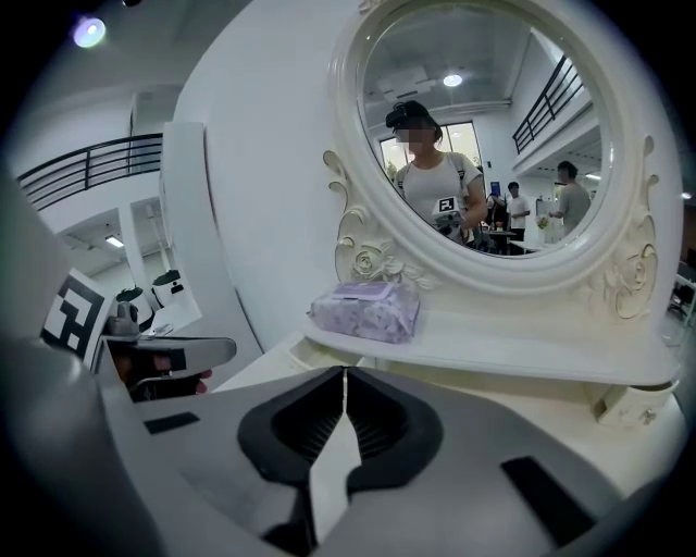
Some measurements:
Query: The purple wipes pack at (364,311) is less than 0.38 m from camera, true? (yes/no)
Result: yes
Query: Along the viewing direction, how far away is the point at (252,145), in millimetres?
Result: ~405 mm
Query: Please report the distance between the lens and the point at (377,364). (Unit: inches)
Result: ~10.4 in
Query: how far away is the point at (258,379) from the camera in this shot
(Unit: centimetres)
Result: ~30.4 cm
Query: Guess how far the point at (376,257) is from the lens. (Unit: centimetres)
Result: ~29.1 cm
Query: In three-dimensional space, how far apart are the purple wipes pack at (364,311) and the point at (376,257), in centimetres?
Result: ~11.4 cm
